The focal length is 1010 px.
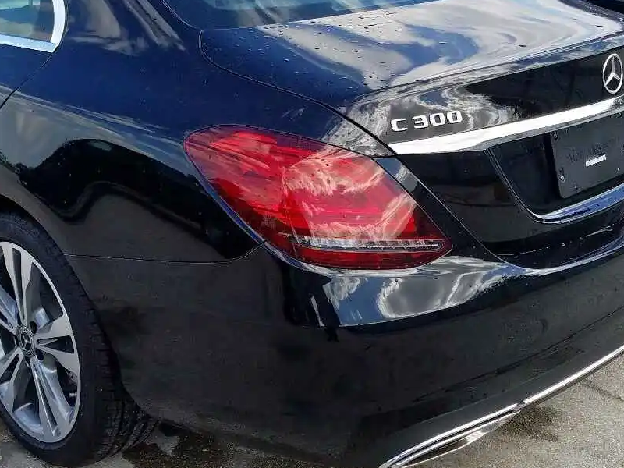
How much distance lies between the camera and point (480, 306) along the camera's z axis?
86.5 inches

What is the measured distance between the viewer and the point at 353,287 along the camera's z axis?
2098 millimetres

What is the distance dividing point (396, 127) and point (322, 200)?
0.72 feet

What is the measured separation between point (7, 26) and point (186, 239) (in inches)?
39.1

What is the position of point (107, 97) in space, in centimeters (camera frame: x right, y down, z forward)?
(-49, -33, 238)

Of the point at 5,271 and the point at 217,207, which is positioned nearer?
the point at 217,207

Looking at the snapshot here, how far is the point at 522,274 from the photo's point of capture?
2.27 metres

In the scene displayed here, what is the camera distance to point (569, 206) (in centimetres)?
241

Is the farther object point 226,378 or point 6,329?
point 6,329

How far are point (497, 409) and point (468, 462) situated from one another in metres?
0.64

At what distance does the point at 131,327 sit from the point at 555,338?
3.19 feet

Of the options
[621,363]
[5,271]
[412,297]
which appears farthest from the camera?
[621,363]

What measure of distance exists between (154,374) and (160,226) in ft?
1.25

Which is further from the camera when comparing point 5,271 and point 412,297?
point 5,271

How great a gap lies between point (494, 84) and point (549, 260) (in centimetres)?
41

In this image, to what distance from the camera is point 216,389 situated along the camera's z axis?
230cm

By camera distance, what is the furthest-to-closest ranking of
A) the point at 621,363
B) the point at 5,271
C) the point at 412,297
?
1. the point at 621,363
2. the point at 5,271
3. the point at 412,297

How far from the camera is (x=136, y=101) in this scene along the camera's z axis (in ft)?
7.61

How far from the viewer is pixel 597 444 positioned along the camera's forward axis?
3.01m

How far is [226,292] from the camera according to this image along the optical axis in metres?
2.18

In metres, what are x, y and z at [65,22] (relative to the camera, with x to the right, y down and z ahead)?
(-0.64, -0.56, 2.58)

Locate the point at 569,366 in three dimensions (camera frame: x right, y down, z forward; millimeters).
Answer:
(594, 307, 2472)

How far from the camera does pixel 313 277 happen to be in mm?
2089
